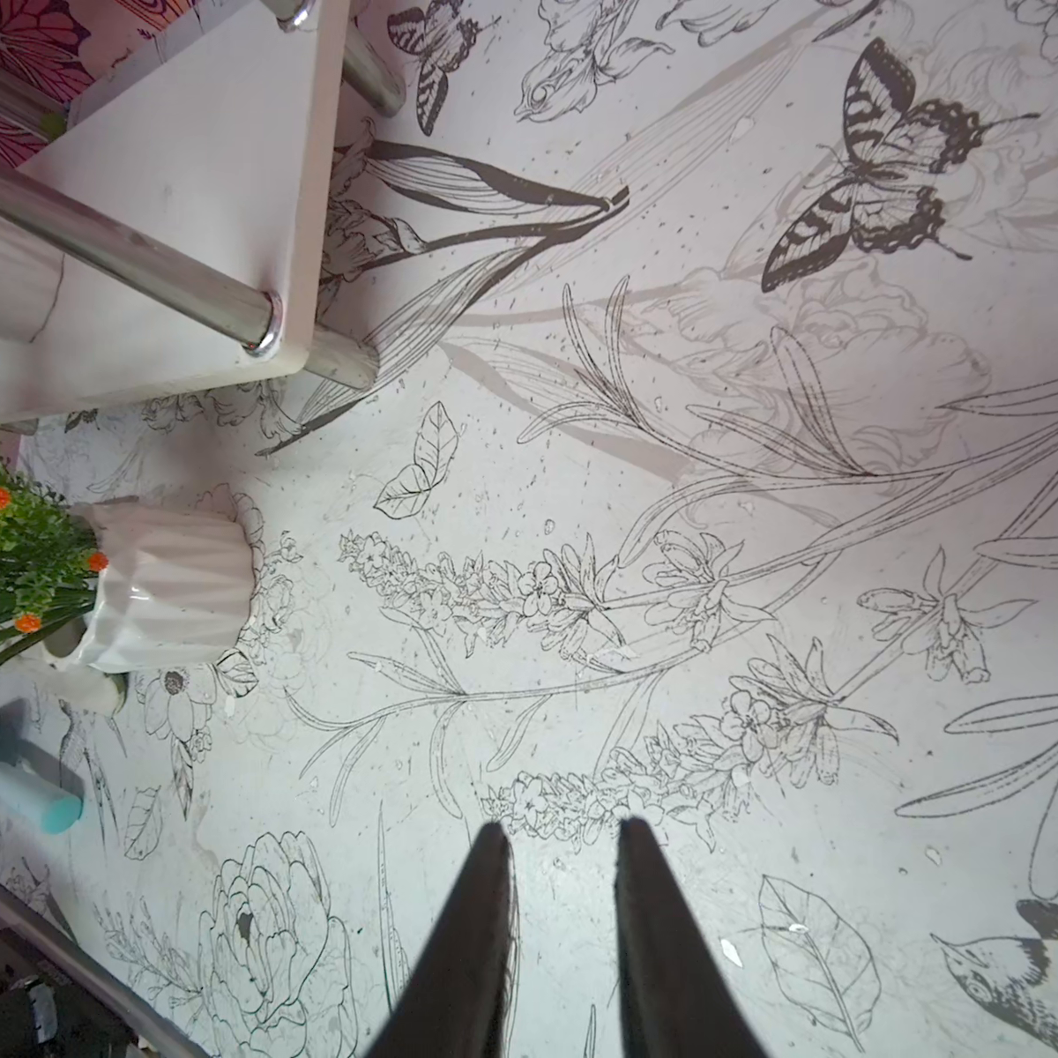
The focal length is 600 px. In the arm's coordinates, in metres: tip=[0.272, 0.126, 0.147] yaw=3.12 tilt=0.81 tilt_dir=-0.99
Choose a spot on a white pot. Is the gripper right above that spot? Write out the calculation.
White pot: at (177, 582)
Where the gripper would land: (761, 737)
Offset right in the picture ≈ -0.302 m
Offset up in the picture ≈ 0.057 m
Picture right, in the arm's axes = (cos(yaw), sin(yaw)) = (cos(3.12), sin(3.12)) = (-1.000, 0.022)
Picture up, in the arm's axes = (-sin(yaw), cos(yaw)) = (-0.022, -1.000)
Move = offset right × picture right + offset up × picture up = -0.302 × (-1.000, 0.022) + 0.057 × (-0.022, -1.000) = (0.301, -0.064) m
New position = tip + move = (0.272, 0.126) + (0.301, -0.064) = (0.573, 0.062) m
Distance to move = √(0.301² + (-0.064)²) = 0.308 m
Lined up (within 0.02 m)? 0.308 ≥ 0.02, so no
